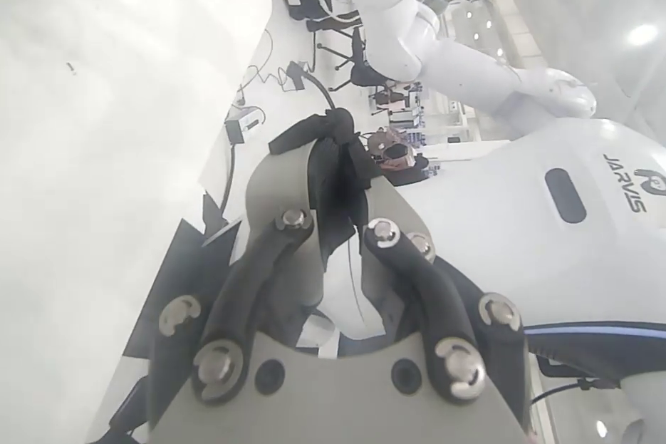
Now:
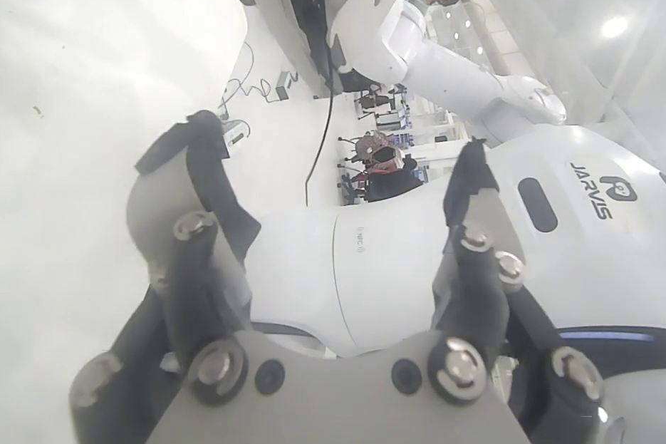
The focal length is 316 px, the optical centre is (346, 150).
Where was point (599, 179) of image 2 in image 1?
[633, 172]
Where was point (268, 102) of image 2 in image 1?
[284, 91]
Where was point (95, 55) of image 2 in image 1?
[127, 20]
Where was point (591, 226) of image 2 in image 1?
[622, 219]
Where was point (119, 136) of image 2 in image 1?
[146, 102]
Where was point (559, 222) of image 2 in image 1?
[588, 213]
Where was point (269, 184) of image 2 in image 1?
hidden
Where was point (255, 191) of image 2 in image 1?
hidden
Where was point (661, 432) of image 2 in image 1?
out of view
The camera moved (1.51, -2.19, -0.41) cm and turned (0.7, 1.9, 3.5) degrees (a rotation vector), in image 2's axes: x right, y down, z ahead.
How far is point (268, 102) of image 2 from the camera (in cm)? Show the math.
Match in image 1: (284, 91)
Lens distortion: small
With the camera's turn undone = (284, 91) rotated by (-0.7, -1.9, -3.5) degrees = (270, 99)
Disparity in y = 99 - 102 = -3 px, too small to triangulate
Estimated depth: about 243.5 cm
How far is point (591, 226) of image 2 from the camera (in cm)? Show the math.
Match in image 1: (622, 219)
Lens distortion: small
With the camera's turn undone = (622, 219) rotated by (-0.7, -1.9, -3.5) degrees = (608, 205)
Disparity in y = 205 - 226 = -21 px
Pixels from centre = 205 - 150 = 55 px
Depth = (focal length * move down - pixels from centre * move ahead) / disparity = (316 * (-2.19) - 55 * (-0.41)) / (-21) = (-692.04 - (-22.55)) / (-21) = -669.49 / (-21) = 31.9 cm
